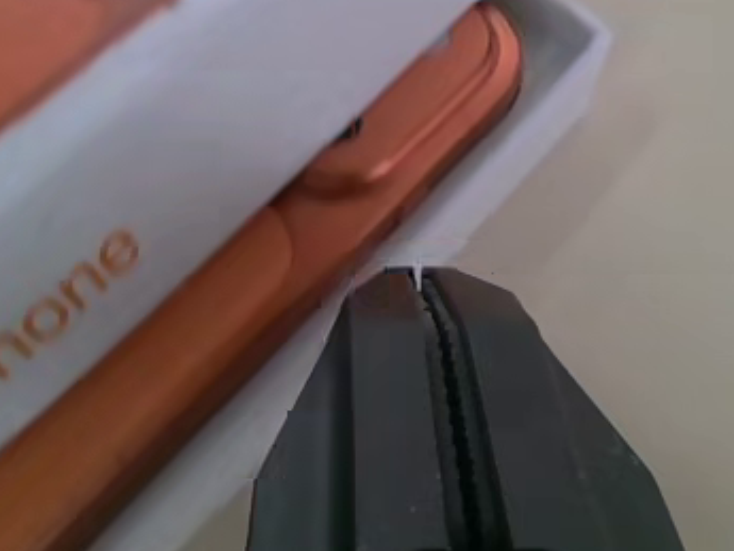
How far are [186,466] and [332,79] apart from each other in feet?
0.169

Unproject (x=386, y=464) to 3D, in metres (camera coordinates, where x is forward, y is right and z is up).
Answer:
(0.063, 0.001, -0.014)

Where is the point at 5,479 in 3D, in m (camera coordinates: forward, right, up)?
(0.092, -0.040, -0.022)

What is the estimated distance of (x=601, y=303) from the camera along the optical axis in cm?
12.7

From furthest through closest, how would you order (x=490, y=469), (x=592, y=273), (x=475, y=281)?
(x=592, y=273) > (x=475, y=281) > (x=490, y=469)

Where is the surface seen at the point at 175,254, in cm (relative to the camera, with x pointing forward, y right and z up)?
(9.9, -2.3, 0.3)

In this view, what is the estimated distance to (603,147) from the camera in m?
0.139

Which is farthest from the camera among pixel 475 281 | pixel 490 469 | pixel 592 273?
pixel 592 273

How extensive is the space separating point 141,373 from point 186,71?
0.035 meters

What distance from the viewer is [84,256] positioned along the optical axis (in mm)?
93

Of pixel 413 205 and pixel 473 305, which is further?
pixel 413 205

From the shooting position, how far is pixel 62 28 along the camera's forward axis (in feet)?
0.320

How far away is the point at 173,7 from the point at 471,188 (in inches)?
1.92

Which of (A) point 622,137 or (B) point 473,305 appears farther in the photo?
(A) point 622,137

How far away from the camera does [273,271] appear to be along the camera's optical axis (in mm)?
102

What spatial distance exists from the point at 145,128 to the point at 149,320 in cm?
2.2

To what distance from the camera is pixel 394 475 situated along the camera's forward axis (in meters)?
0.063

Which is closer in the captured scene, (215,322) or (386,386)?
(386,386)

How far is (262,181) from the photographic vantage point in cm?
10.3

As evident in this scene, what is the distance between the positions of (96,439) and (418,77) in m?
0.063

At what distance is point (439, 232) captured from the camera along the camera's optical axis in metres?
0.119

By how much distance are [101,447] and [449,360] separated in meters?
0.044

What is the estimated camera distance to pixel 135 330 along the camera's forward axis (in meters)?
0.098
